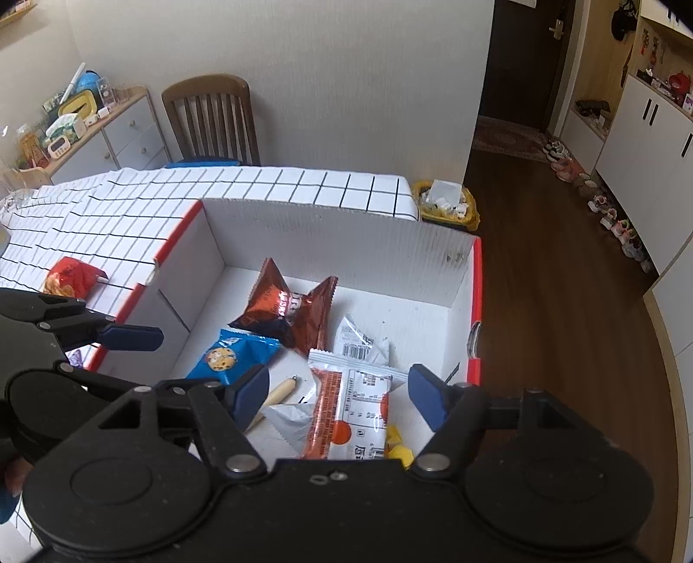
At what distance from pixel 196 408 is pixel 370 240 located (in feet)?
0.796

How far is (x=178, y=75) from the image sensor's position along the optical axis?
0.919 m

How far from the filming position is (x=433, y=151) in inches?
43.56

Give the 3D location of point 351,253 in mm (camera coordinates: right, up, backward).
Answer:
(11, 41, -315)

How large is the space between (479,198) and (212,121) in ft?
4.652

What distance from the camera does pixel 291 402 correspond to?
0.931 feet

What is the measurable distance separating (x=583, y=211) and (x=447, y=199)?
4.276 feet

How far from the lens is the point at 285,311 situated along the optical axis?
0.282 m

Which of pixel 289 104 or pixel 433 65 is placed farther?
pixel 289 104

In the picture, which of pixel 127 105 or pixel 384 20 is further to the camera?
pixel 127 105

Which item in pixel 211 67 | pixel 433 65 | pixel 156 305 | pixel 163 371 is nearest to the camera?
pixel 156 305

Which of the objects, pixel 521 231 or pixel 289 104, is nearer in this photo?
pixel 289 104

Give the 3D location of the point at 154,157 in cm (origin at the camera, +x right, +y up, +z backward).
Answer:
(-79.3, 58.9, -112.5)

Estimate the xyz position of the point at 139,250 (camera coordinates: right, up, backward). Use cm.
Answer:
(-30.5, 6.8, -41.9)

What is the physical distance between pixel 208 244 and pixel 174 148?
3.971 feet

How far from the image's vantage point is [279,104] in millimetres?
1027

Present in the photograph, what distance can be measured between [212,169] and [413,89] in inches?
30.66

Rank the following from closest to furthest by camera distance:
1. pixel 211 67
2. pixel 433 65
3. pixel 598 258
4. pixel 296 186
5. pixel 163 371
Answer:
pixel 163 371 → pixel 296 186 → pixel 433 65 → pixel 211 67 → pixel 598 258

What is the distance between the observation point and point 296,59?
0.876 m

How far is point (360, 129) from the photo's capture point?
1.081 meters

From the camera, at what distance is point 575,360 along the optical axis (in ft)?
3.426

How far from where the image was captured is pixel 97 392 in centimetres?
10.7

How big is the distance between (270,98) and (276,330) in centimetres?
105.7
